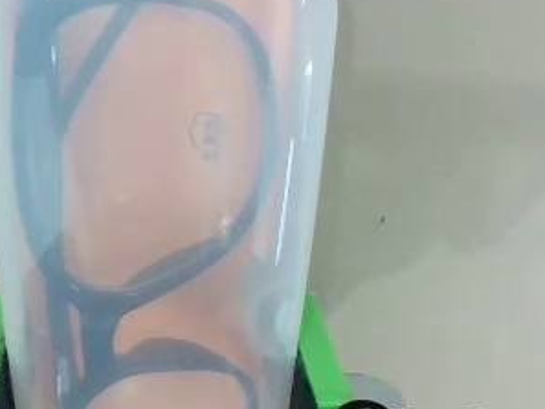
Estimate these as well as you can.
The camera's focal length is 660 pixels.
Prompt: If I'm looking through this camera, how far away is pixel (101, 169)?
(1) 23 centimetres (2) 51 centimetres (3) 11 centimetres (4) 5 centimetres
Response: (3)

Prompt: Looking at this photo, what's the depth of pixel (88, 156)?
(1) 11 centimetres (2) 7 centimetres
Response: (1)

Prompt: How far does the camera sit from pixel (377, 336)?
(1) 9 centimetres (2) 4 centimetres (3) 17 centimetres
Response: (3)

